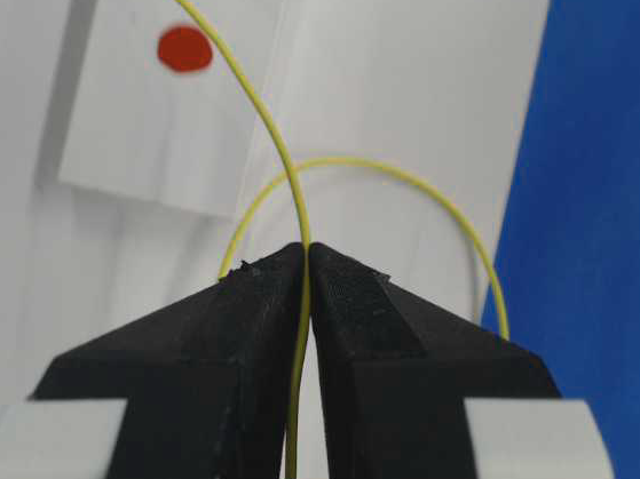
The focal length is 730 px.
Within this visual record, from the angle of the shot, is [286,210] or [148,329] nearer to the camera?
[148,329]

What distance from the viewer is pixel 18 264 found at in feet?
0.781

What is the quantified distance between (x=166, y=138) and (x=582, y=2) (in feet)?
0.505

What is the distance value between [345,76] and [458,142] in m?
0.046

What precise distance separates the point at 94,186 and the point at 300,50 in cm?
8.3

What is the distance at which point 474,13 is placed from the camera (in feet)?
0.831

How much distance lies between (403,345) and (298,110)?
0.163 m

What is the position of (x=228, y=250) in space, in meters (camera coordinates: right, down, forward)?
(-0.030, 0.004, 0.242)

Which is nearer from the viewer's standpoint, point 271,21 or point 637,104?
point 271,21

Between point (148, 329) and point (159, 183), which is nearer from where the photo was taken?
point (148, 329)

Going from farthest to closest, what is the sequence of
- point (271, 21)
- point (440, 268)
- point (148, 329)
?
point (440, 268), point (271, 21), point (148, 329)

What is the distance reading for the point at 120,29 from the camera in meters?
0.216

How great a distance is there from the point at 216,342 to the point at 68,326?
15.6 cm

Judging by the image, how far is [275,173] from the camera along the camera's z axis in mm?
250

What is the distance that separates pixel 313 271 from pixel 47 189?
13.4 centimetres

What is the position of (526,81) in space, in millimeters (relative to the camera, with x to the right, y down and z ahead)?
(72, -55, 257)

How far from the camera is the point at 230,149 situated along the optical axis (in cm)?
22.5

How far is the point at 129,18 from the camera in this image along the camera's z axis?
21.6cm

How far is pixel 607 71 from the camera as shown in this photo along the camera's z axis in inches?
10.24

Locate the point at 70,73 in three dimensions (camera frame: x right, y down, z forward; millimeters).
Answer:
(-83, -55, 239)

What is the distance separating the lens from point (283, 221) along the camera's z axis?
24.9 centimetres

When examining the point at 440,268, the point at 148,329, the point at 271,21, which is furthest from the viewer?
the point at 440,268

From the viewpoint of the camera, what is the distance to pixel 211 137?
0.224 m
